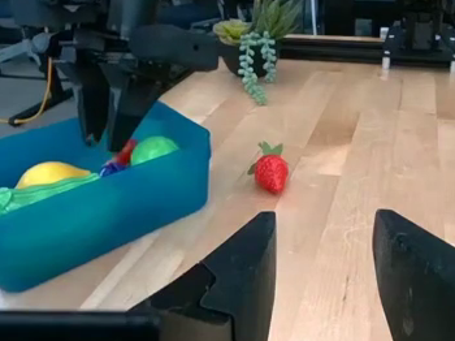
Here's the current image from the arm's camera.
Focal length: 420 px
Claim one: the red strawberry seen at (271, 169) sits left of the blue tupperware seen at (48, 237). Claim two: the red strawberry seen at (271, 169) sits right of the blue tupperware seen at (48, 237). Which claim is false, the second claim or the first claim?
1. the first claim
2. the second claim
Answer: 1.
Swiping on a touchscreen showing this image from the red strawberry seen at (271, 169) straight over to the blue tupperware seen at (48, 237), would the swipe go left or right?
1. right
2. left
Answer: 2.
